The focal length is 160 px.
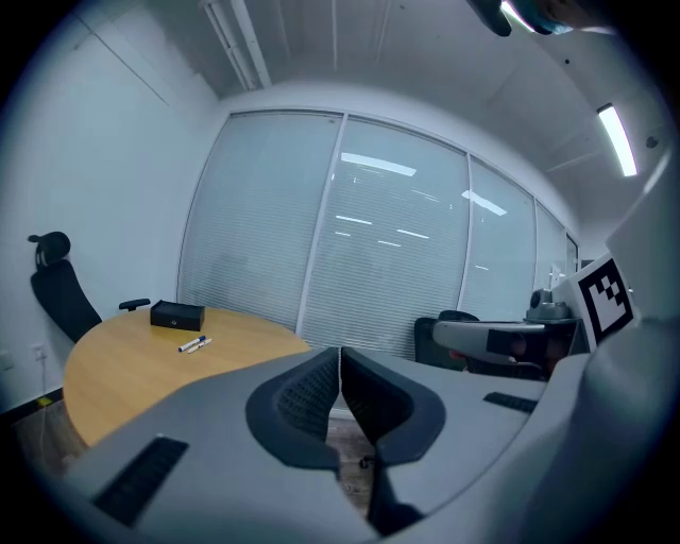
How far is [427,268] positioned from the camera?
110.0 cm

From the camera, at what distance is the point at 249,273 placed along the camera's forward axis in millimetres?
1084

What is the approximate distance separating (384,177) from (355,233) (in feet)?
1.606

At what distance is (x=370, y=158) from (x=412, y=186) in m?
0.389

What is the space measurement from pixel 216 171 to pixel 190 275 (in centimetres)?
93.1

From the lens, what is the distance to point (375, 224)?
42.74 inches

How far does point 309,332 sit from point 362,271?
57.0 centimetres

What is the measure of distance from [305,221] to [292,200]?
0.191m

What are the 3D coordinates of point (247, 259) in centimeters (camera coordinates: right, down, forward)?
(-68.7, -8.0, 108.1)

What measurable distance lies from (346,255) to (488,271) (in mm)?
1255

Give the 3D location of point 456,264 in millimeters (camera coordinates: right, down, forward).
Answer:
(911, -52, 1105)

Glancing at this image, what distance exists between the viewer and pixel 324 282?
1085 mm

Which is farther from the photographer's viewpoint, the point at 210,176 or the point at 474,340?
the point at 210,176

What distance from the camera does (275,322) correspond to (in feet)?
3.580

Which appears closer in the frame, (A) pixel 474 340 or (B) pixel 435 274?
(A) pixel 474 340

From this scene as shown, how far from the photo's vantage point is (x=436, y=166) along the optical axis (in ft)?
3.577

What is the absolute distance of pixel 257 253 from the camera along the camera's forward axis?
3.546 feet

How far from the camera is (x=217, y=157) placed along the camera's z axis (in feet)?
3.459

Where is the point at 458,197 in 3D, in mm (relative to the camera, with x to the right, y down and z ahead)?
(986, -617, 1099)

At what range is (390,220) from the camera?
3.568 ft
